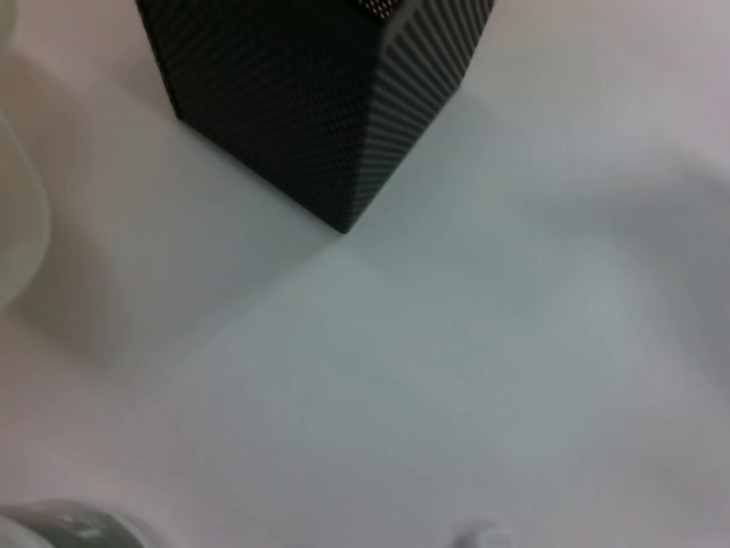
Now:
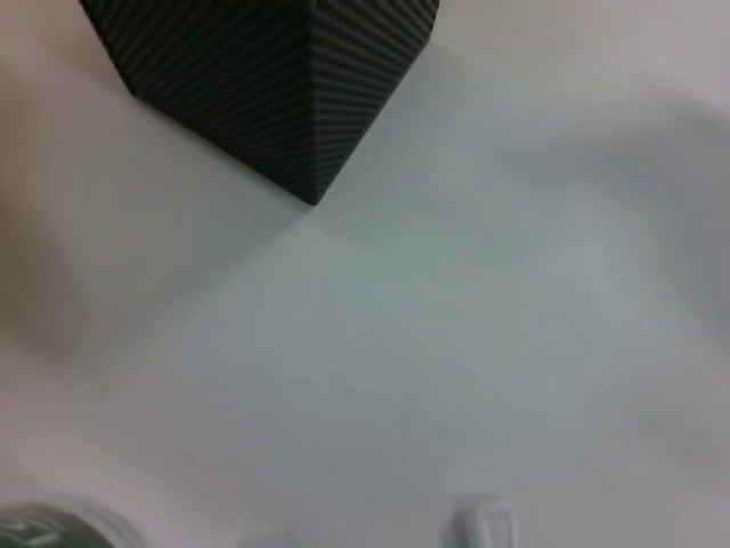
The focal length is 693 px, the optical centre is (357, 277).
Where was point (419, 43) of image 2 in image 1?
[451, 89]
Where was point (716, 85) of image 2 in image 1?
[727, 145]
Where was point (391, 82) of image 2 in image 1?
[425, 123]
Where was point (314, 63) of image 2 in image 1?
[373, 102]
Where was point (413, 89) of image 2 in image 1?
[443, 131]
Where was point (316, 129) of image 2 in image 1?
[362, 162]
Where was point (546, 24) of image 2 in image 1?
[570, 79]
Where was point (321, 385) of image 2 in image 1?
[342, 406]
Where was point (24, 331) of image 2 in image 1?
[60, 336]
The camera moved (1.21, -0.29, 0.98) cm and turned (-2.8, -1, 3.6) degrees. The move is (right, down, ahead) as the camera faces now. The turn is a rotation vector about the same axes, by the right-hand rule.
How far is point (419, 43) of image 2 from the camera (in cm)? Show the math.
Same point in image 1: (451, 89)
Lens distortion: small
Without the rotation = (451, 89) rotated by (2.8, 1, -3.6) degrees = (452, 46)
Shift in x = 452 - 419 = 33 px
Pixels from centre = 452 - 357 = 95 px
Depth = (focal length * move right - pixels from centre * move ahead) / shift = (693 * 1.21 - 95 * 0.98) / 33 = (838.53 - 93.1) / 33 = 745.43 / 33 = 22.6 cm
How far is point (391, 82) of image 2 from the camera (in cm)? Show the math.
Same point in image 1: (425, 123)
Lens distortion: small
Without the rotation = (425, 123) rotated by (2.8, 1, -3.6) degrees = (427, 82)
Shift in x = 427 - 391 = 36 px
Pixels from centre = 427 - 357 = 70 px
Depth = (focal length * move right - pixels from centre * move ahead) / shift = (693 * 1.21 - 70 * 0.98) / 36 = (838.53 - 68.6) / 36 = 769.93 / 36 = 21.4 cm
